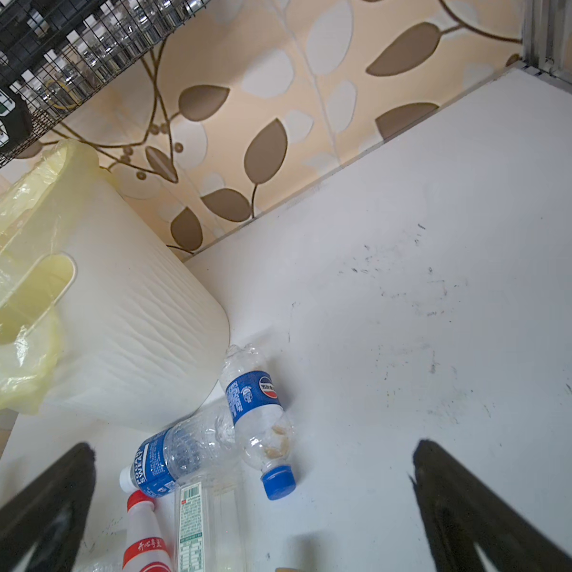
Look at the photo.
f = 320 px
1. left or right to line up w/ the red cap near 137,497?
left
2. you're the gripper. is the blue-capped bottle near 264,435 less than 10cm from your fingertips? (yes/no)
No.
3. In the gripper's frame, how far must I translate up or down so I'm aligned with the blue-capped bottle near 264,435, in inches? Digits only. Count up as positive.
-8
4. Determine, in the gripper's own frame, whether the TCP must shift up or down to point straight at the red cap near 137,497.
down
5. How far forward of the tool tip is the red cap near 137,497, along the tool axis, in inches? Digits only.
7
